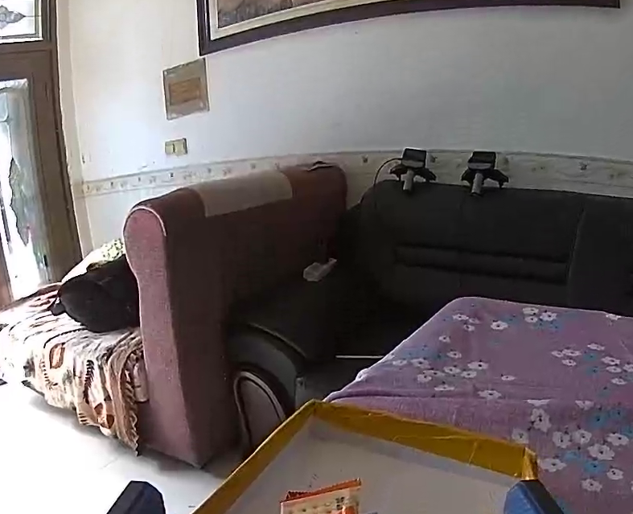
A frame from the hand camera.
which is nearer, the spot at pixel (x=8, y=45) or the spot at pixel (x=239, y=37)
The spot at pixel (x=239, y=37)
From the camera's point of view, is the spot at pixel (x=59, y=182) more than 7.5 m away? Write 1 for yes and 0 for no.
0
I want to know how far the spot at pixel (x=159, y=187) is from the camera.
2.77 m
